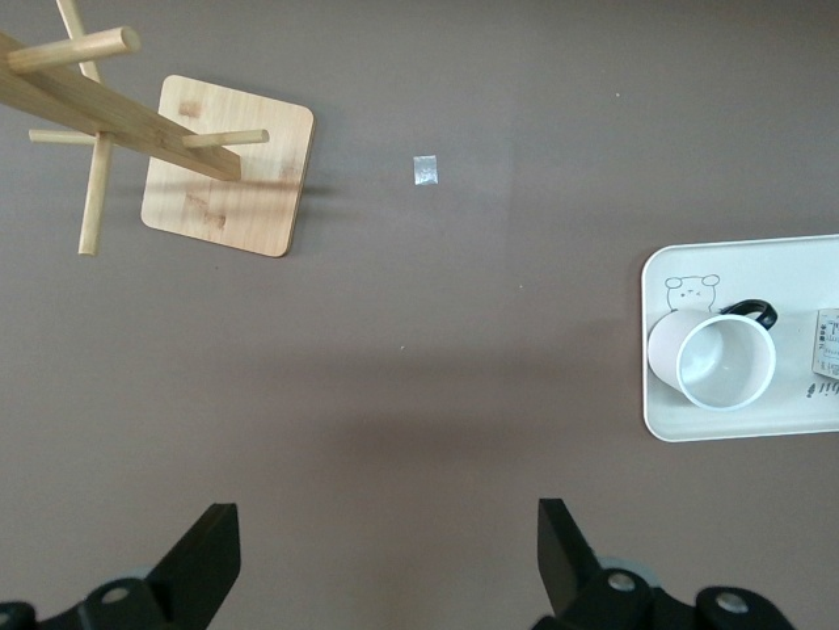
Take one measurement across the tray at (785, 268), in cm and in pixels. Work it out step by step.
Real span ≈ 22.1 cm
Edges: (739, 242), (742, 437)
Span in the image = √((742 − 739)² + (437 − 242)²) = 195 px
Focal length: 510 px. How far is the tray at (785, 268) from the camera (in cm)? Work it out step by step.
Depth = focal length × real span / span in the image = 510 × 22.1 / 195 = 57.8 cm
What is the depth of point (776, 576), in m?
0.597
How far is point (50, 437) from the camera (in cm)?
58.0
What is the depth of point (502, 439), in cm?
57.7
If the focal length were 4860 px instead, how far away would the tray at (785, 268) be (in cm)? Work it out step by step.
Depth = focal length × real span / span in the image = 4860 × 22.1 / 195 = 550.8 cm
